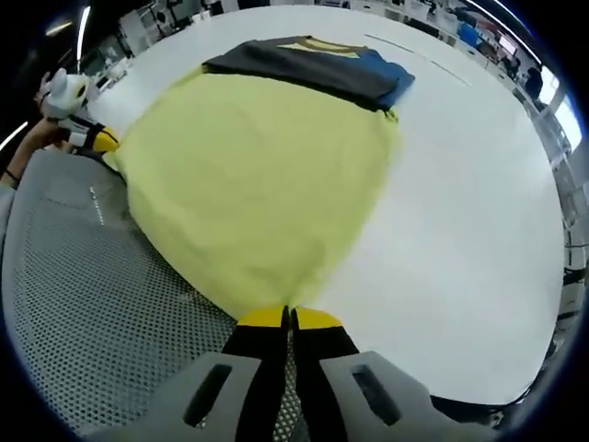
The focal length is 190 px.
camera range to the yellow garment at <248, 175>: 14.9 cm.
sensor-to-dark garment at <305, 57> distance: 21.2 cm.
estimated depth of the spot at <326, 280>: 11.9 cm.
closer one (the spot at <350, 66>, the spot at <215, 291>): The spot at <215, 291>.
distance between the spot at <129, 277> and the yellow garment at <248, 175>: 15.3 cm.
